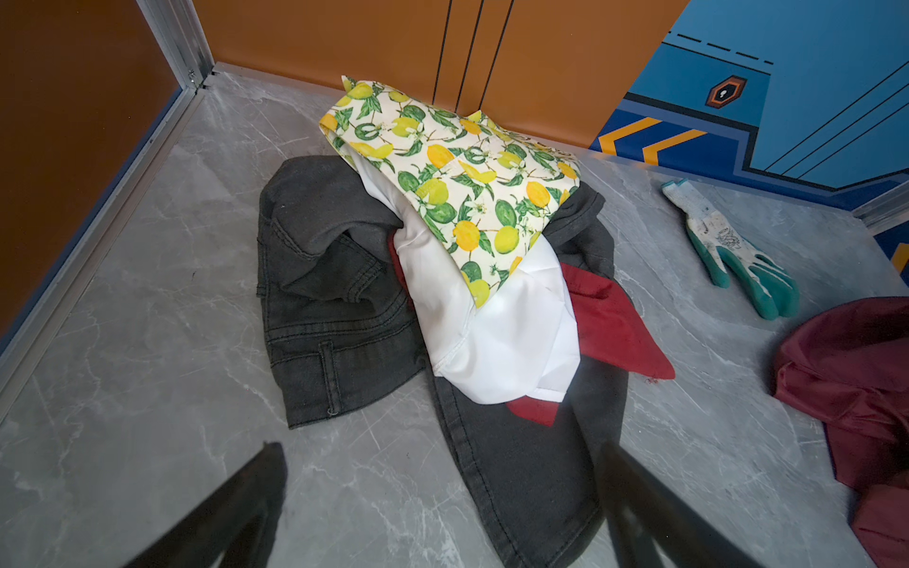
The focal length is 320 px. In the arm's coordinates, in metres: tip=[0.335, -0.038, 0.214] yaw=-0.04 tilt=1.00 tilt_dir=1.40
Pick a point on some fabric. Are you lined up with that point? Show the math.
Fabric: at (503, 350)
Going straight down, the gripper lands at: (391, 470)
Error right in the picture ≈ 0.086 m
Error up in the picture ≈ 0.084 m
Picture right, in the arm's axes = (cos(yaw), sin(yaw)) = (cos(-0.04), sin(-0.04)) = (0.999, -0.040)
Picture up, in the arm's axes = (-sin(yaw), cos(yaw)) = (0.040, 0.999)
Move = error right × picture right + error up × picture up = 0.086 × (0.999, -0.040) + 0.084 × (0.040, 0.999) = (0.089, 0.080) m
New position = tip + move = (0.335, -0.038) + (0.089, 0.080) = (0.424, 0.042) m
Distance to move = √(0.089² + 0.080²) = 0.120 m
Lined up (within 0.02 m)? 0.120 ≥ 0.02, so no
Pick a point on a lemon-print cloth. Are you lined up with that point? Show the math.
Lemon-print cloth: at (484, 184)
Going straight down, the gripper lands at: (391, 470)
Error right in the picture ≈ 0.051 m
Error up in the picture ≈ 0.190 m
Picture right, in the arm's axes = (cos(yaw), sin(yaw)) = (cos(-0.04), sin(-0.04)) = (0.999, -0.040)
Picture up, in the arm's axes = (-sin(yaw), cos(yaw)) = (0.040, 0.999)
Move = error right × picture right + error up × picture up = 0.051 × (0.999, -0.040) + 0.190 × (0.040, 0.999) = (0.059, 0.188) m
New position = tip + move = (0.335, -0.038) + (0.059, 0.188) = (0.394, 0.150) m
Distance to move = √(0.059² + 0.188²) = 0.197 m
Lined up (within 0.02 m)? 0.197 ≥ 0.02, so no
